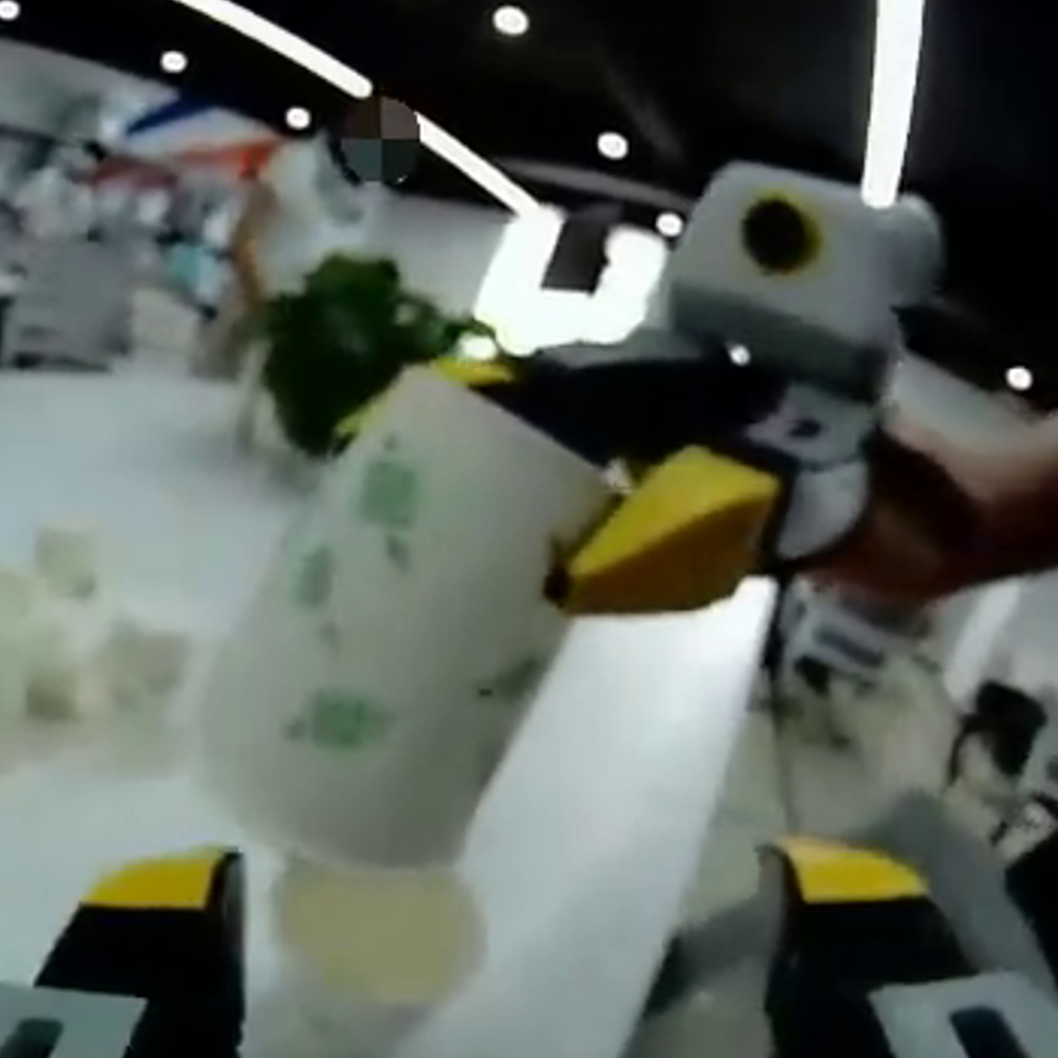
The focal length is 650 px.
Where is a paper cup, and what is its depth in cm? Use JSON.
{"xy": [370, 690], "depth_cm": 10.9}
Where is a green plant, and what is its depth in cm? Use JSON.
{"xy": [343, 334], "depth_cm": 68.1}
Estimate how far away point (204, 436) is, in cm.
89.1
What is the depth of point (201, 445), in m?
0.84
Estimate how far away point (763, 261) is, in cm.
16.6
